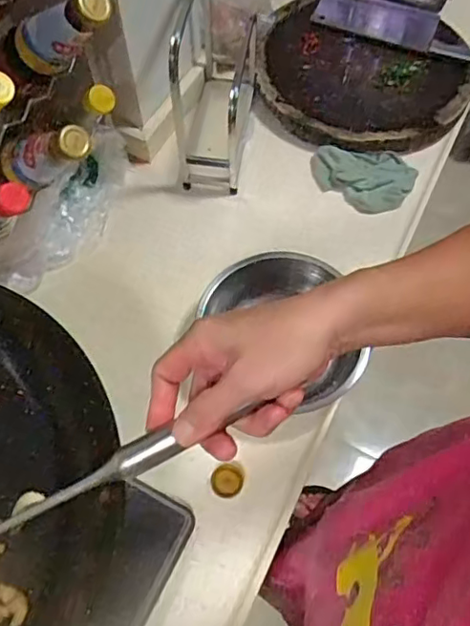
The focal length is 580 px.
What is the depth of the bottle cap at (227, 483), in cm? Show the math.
Edges: (227, 463), (227, 498)
Actual span: about 3.9 cm
Span in pixels = 498 - 463 = 35 px
Depth = focal length * actual span / span in pixels = 580 * 3.9 / 35 = 64.6 cm
